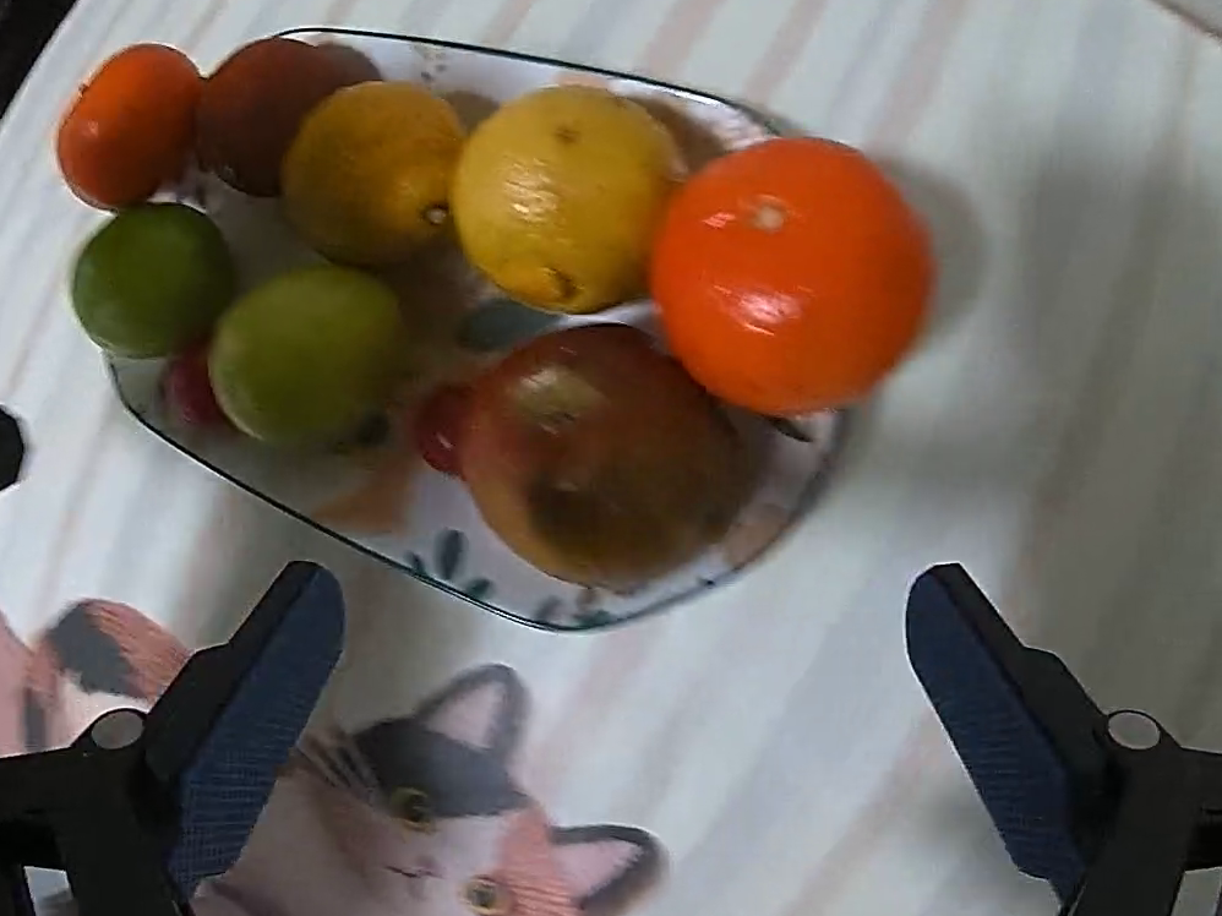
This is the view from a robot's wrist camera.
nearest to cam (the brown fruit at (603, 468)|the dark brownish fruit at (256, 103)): brown fruit
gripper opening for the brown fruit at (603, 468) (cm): 6
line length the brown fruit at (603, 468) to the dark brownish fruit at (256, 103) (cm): 16
